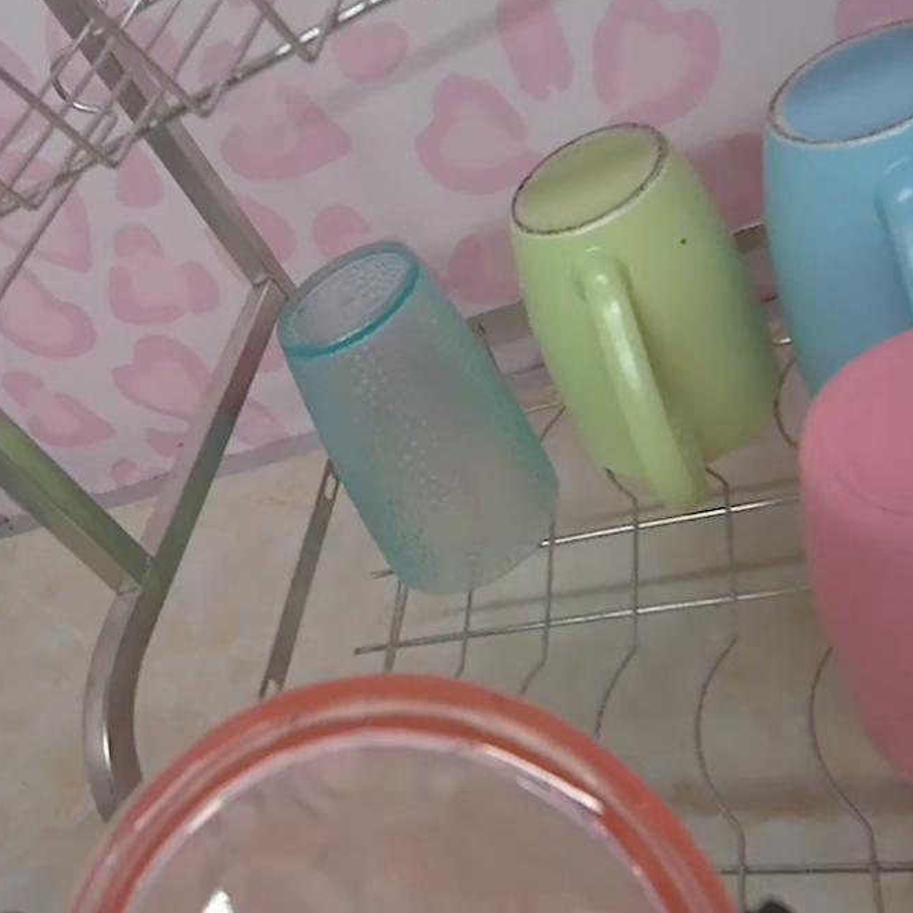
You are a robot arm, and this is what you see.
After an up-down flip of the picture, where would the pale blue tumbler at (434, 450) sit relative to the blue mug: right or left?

left

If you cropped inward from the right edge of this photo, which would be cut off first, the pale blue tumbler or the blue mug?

the blue mug

